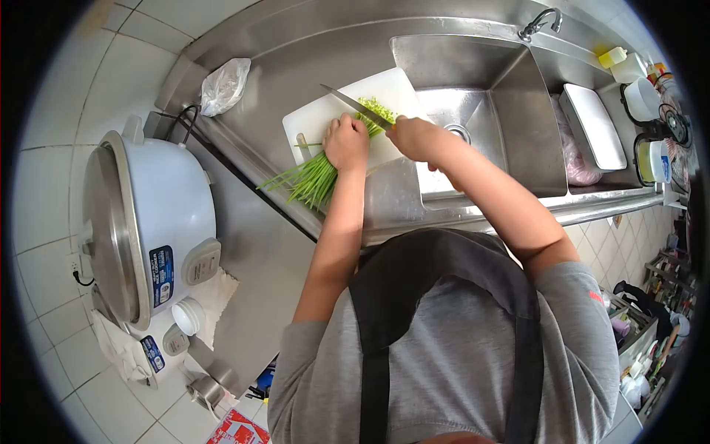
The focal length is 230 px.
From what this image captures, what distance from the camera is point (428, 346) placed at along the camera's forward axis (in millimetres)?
184

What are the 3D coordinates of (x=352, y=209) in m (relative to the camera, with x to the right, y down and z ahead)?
(-0.011, -0.032, 0.389)

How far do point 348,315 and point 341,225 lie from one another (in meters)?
0.174

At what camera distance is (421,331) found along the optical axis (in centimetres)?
19.8

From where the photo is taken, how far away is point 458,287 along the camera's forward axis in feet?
0.736

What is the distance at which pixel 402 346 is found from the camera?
193 mm

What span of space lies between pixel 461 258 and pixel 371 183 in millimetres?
334

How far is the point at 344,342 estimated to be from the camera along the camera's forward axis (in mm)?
211

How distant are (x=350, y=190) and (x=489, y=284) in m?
0.277

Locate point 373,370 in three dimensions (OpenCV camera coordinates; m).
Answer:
(0.014, 0.135, 0.183)

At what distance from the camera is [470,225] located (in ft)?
1.392

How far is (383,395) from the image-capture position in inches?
6.35

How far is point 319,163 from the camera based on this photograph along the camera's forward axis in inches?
17.66

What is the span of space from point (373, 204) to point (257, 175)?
276mm

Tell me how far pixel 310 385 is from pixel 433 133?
323 mm

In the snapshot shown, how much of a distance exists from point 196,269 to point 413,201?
0.475m

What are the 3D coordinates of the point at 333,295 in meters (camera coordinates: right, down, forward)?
(-0.035, 0.096, 0.310)

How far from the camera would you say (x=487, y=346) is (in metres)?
0.154
